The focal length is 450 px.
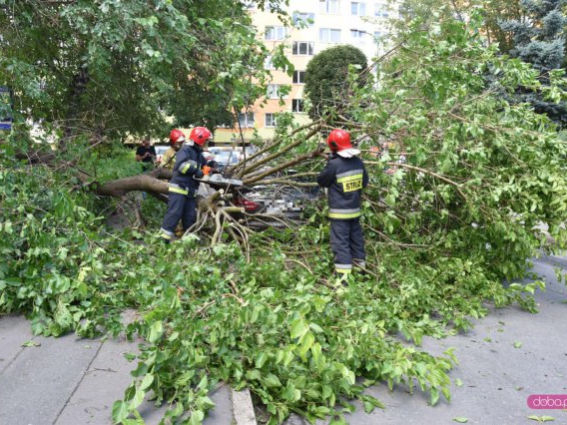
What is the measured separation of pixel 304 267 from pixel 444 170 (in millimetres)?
1695

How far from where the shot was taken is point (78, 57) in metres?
7.46

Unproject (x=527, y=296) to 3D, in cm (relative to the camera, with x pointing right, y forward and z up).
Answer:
(259, 483, -90)

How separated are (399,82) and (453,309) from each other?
2.56 m

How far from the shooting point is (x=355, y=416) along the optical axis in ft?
9.21

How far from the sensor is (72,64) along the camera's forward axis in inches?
313

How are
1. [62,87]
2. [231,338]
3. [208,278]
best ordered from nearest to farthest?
1. [231,338]
2. [208,278]
3. [62,87]

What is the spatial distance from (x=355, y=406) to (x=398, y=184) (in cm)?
291

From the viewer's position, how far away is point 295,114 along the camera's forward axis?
6477 mm

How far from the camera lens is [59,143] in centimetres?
585

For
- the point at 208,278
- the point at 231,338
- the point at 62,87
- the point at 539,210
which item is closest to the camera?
the point at 231,338

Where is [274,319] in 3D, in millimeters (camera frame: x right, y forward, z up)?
(-60, 2826, -673)

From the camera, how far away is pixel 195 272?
3.72m

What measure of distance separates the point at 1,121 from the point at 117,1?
6.14ft

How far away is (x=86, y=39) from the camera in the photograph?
658 centimetres

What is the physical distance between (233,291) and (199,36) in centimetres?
461

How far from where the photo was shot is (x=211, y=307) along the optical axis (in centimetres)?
319

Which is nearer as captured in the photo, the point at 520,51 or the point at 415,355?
the point at 415,355

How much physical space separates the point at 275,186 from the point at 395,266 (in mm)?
2050

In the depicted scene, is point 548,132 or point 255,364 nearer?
point 255,364

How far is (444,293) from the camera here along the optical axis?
4.68 m

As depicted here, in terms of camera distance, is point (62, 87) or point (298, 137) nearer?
point (298, 137)

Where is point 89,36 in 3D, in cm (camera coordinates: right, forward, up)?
(-265, 610, 240)
